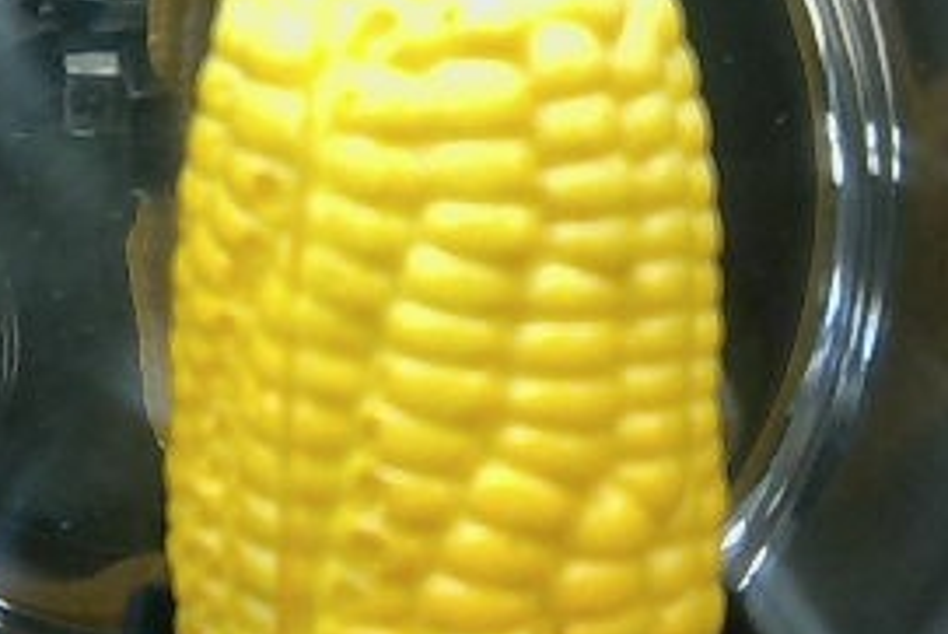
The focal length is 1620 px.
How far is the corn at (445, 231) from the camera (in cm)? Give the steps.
True size ≈ 4.1 cm
Endpoints: (180, 231), (718, 231)
Size in the image = 718 - 180 = 538 px
Distance from the camera = focal length · true size / size in the image = 1620 · 4.1 / 538 = 12.3 cm
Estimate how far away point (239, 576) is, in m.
0.13
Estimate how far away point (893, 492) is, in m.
0.22
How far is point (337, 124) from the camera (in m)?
0.11
